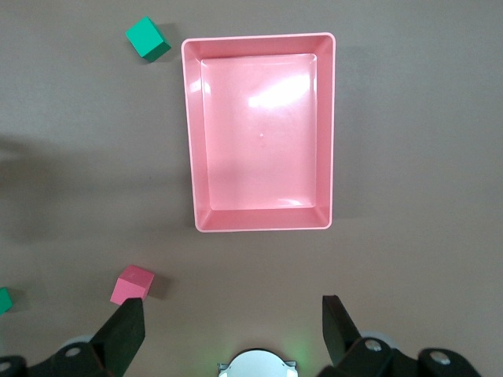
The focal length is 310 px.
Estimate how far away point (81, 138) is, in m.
0.608
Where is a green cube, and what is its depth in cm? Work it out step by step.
Pixel: (145, 37)
Edge pixels: (136, 49), (160, 31)
Apparent size = sqrt((160 - 136)^2 + (49 - 31)^2) = 30 px
Physical size ≈ 5.2 cm
Depth = focal length * physical size / apparent size = 310 * 5.2 / 30 = 53.7 cm
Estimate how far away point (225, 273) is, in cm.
67.1
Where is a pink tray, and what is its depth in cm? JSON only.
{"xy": [261, 92], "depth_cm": 57.9}
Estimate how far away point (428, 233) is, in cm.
63.5
